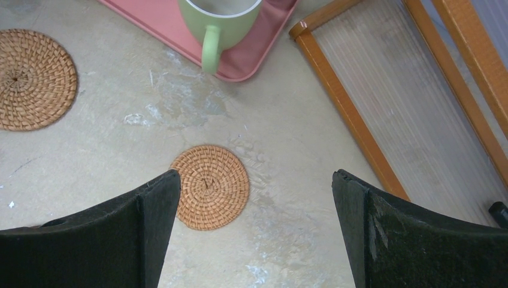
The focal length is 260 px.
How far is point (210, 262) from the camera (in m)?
0.308
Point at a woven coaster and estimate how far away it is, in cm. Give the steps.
Location: (210, 185)
Edges: (206, 144), (217, 228)
Size in pixels = sqrt((217 - 206)**2 + (228 - 144)**2) = 85 px
Physical size ~ 9.9 cm
Distance from the camera = focal length * physical size / size in pixels = 260 * 9.9 / 85 = 30.3 cm
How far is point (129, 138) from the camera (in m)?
0.294
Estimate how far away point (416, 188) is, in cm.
36.6
